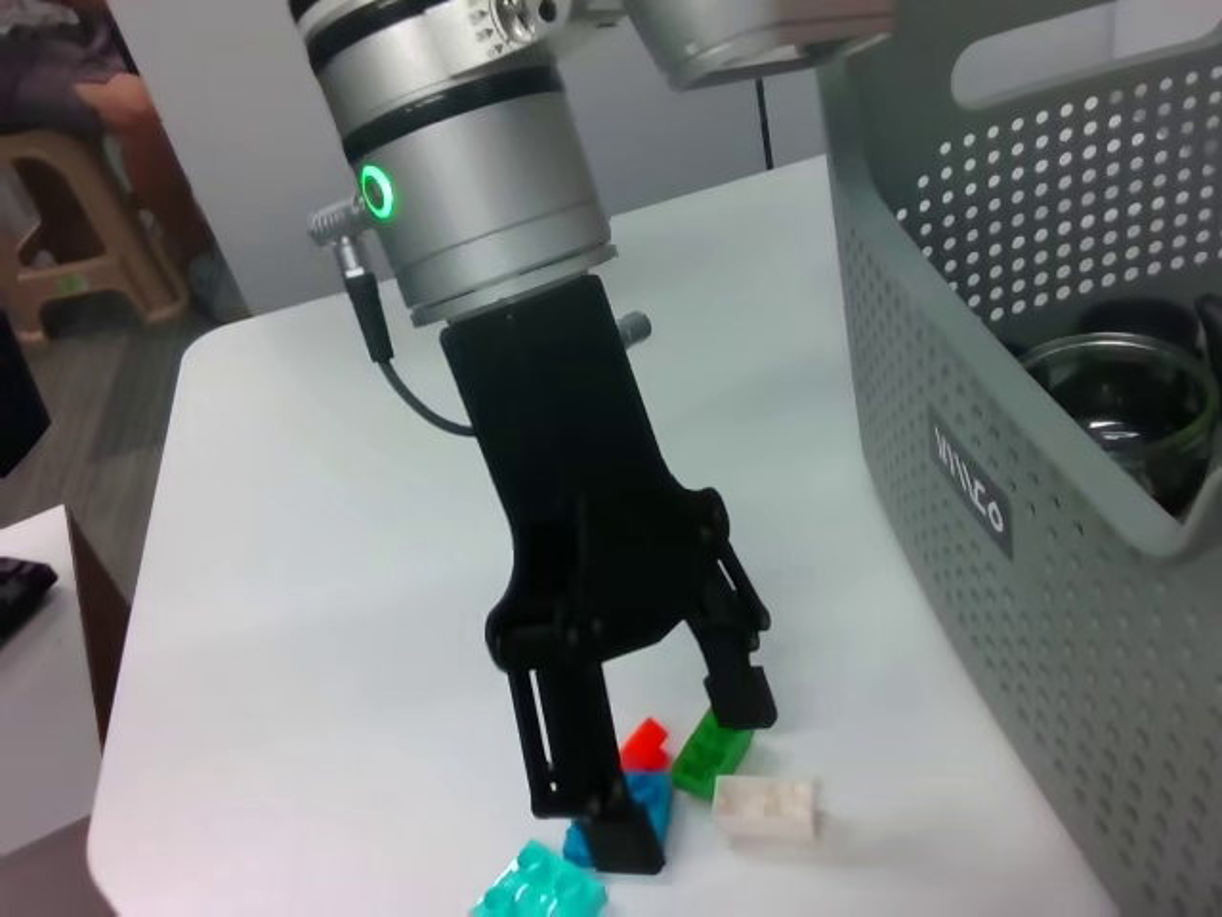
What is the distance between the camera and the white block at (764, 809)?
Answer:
about 0.366 m
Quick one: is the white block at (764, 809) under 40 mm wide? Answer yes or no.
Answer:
yes
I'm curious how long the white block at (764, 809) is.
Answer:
about 0.034 m
